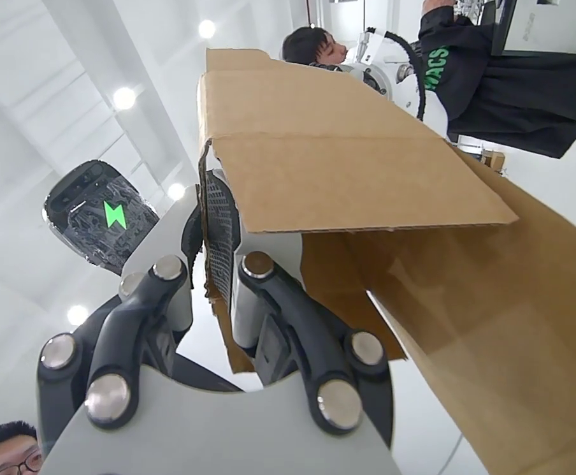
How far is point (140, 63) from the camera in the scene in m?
3.006

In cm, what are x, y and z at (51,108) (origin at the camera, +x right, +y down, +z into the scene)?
(-213.8, -113.5, 226.9)

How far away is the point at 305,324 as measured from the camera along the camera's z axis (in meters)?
0.079

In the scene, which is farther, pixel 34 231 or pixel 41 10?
pixel 34 231

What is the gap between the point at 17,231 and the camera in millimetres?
2411

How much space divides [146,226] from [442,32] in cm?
96.8

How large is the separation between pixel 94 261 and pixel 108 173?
0.157m

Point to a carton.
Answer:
[345, 166]

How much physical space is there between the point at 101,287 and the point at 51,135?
1.839 meters

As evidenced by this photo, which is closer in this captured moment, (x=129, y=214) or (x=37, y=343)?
(x=129, y=214)

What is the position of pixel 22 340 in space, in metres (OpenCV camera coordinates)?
(-2.661, 1.082, 2.727)

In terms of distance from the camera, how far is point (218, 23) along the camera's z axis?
12.966 feet

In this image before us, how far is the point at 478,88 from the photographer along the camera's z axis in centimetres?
91.0

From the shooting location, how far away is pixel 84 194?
0.459 m

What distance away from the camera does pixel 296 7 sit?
18.555 ft

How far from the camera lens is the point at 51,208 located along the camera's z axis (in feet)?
1.427

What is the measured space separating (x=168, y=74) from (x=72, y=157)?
173.8 cm

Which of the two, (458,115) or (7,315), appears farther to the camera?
(7,315)
